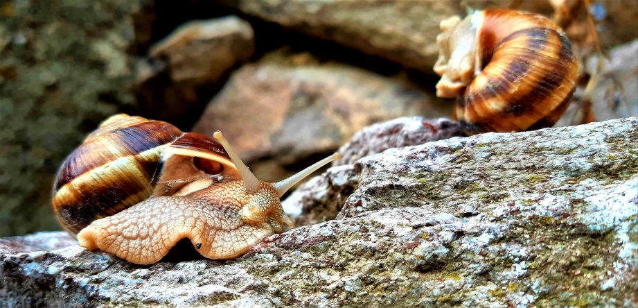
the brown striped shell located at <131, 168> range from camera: 12.2 cm.
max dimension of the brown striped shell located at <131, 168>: 3.8 cm.
